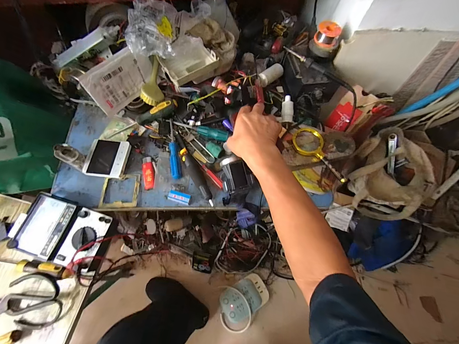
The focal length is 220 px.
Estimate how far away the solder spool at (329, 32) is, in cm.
53.3
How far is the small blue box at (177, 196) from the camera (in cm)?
49.8
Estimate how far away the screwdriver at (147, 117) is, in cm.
55.4
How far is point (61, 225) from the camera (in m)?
0.42
